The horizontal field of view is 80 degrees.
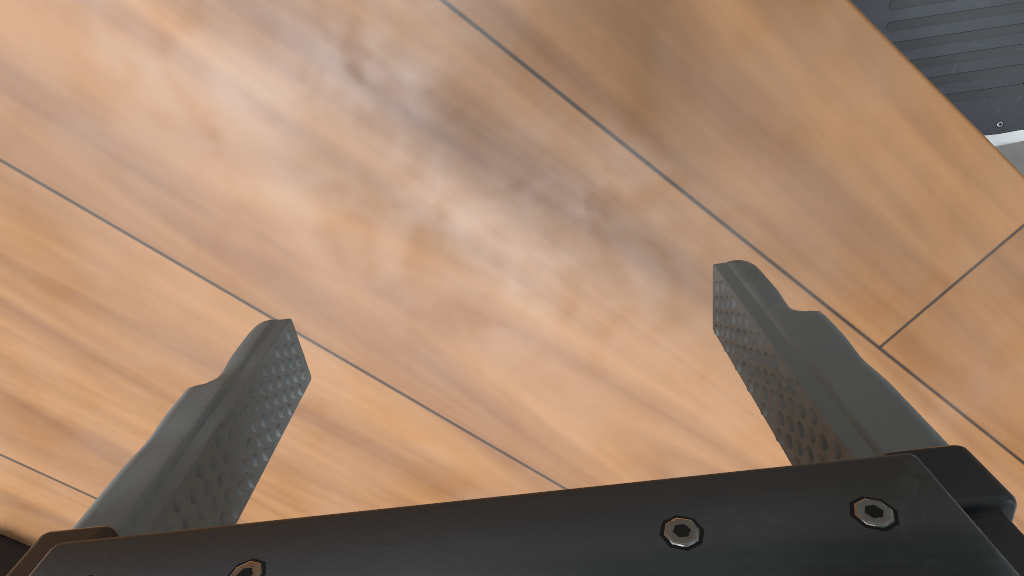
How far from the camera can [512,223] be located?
23.3cm

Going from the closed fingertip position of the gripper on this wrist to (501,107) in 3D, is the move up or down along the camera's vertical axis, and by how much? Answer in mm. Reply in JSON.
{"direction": "up", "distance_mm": 73}

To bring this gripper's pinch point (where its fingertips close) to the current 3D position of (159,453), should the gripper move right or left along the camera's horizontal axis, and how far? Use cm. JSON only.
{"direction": "left", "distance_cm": 6.4}

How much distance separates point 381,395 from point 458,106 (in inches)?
5.07

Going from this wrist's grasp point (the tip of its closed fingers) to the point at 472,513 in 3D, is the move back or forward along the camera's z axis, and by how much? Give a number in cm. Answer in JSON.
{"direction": "back", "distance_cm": 9.0}

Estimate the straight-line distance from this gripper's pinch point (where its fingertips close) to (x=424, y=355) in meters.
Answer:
0.102

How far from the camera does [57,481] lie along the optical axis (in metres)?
0.289

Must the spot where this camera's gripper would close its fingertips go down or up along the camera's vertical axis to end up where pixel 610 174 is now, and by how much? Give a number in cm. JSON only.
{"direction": "up", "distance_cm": 5.1}

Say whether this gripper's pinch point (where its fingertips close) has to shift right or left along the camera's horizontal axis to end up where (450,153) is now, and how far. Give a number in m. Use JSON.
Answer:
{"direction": "left", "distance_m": 0.020}

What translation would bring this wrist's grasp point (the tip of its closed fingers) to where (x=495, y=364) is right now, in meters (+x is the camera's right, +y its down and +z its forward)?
(-0.005, 0.023, 0.096)

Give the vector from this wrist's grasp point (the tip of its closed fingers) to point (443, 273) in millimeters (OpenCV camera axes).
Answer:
(-25, -15, 78)

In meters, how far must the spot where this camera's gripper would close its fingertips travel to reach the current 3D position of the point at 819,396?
0.082

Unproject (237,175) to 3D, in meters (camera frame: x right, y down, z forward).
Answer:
(-0.101, -0.041, 0.225)

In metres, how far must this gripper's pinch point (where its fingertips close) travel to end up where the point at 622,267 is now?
0.091

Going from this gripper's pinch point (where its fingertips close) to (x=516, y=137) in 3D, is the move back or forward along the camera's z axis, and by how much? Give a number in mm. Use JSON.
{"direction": "forward", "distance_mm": 54}

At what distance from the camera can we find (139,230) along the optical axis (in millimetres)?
234

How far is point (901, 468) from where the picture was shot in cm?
7.2

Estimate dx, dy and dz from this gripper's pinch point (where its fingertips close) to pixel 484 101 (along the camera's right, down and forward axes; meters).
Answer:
(-0.007, -0.075, 0.049)

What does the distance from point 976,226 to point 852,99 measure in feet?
0.247

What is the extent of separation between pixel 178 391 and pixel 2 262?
8.2cm
